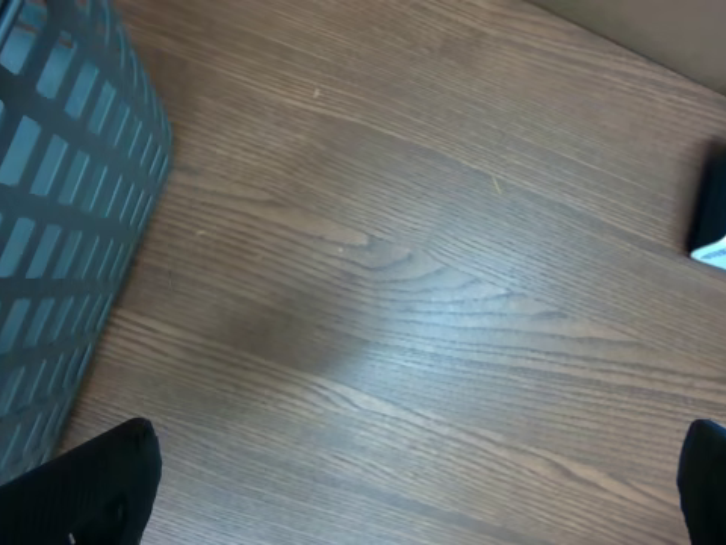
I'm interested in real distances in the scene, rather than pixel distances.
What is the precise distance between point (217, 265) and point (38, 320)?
145 millimetres

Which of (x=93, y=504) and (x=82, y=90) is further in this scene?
(x=82, y=90)

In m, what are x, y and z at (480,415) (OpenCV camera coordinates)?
(0.101, 0.122, 0.412)

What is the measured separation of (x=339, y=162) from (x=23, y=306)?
0.244 meters

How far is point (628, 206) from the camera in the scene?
429mm

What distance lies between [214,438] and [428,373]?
17.9 centimetres

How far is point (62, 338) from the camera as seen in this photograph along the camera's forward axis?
0.319 meters

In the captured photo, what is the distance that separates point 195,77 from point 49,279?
22.1 cm

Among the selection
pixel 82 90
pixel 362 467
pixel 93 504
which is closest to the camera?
pixel 93 504

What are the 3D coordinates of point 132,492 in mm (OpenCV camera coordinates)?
(-40, 39, 90)

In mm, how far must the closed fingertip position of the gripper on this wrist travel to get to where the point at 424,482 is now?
345

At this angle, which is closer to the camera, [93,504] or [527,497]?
[93,504]

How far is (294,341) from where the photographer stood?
40.8cm

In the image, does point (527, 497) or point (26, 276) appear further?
point (527, 497)

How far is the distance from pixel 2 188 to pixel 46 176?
2.9 centimetres

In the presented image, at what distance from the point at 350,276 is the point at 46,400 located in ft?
0.726

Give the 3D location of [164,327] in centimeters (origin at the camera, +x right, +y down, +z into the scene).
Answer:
(-15.5, 4.4, 40.4)

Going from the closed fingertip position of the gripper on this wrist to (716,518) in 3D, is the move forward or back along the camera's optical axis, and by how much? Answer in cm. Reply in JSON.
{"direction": "back", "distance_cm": 2.2}

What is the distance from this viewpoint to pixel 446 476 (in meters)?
0.408

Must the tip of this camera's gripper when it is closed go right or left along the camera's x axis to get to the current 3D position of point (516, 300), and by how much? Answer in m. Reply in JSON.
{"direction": "right", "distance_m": 0.126}

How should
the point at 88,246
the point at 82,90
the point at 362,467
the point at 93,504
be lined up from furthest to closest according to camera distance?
the point at 362,467, the point at 88,246, the point at 82,90, the point at 93,504

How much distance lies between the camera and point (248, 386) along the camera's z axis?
40.4 centimetres

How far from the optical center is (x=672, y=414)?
1.381ft

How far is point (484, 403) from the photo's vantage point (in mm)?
413

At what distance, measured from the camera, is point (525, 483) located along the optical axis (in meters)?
0.411

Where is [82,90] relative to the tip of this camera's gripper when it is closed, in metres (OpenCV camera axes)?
(-0.137, -0.118, 0.144)

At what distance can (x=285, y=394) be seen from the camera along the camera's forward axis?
0.405 m
